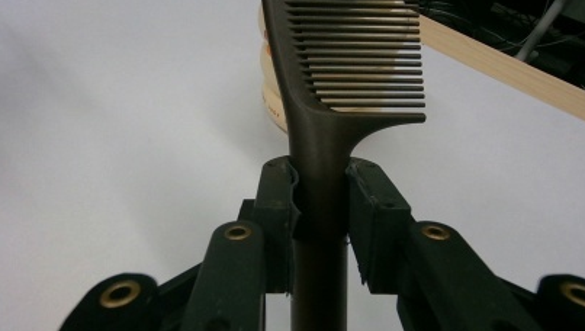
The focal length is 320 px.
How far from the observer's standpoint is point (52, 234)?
20.4cm

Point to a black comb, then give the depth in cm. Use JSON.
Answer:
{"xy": [352, 57], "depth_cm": 9.7}

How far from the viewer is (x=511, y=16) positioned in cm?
157.8

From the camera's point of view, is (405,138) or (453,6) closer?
(405,138)

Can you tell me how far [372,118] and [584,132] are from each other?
11.55 inches

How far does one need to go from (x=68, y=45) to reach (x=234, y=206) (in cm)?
27.3

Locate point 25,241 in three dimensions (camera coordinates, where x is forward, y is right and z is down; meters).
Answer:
(0.200, -0.170, 0.049)

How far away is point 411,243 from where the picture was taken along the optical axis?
2.66 inches

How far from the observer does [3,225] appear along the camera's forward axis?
20.6cm

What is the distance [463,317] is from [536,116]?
31.3cm

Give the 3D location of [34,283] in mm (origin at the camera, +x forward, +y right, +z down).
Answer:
(185, -152, 70)

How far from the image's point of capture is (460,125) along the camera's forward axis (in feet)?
0.901

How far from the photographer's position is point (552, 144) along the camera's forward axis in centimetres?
26.3

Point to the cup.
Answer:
(272, 86)

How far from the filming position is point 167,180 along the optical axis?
0.232 m

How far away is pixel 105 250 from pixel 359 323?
16.1cm

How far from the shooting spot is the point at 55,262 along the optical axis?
193mm

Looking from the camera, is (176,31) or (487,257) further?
(176,31)
